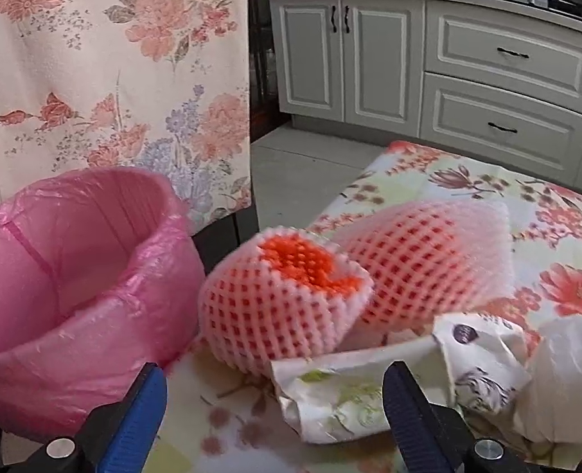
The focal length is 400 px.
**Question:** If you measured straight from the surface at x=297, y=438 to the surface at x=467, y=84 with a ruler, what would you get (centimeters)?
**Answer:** Best guess: 161.0 cm.

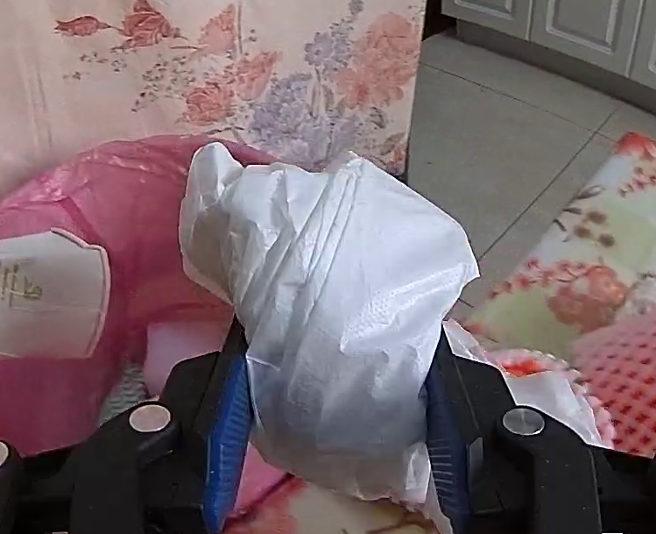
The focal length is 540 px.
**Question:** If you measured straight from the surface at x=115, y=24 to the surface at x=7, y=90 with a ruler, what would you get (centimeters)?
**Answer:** Best guess: 9.8 cm.

